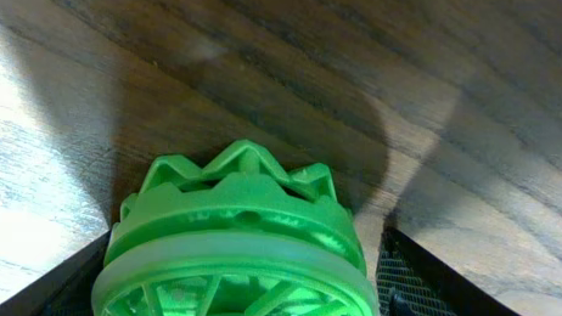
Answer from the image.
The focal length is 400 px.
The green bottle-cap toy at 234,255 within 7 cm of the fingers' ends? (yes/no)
Yes.
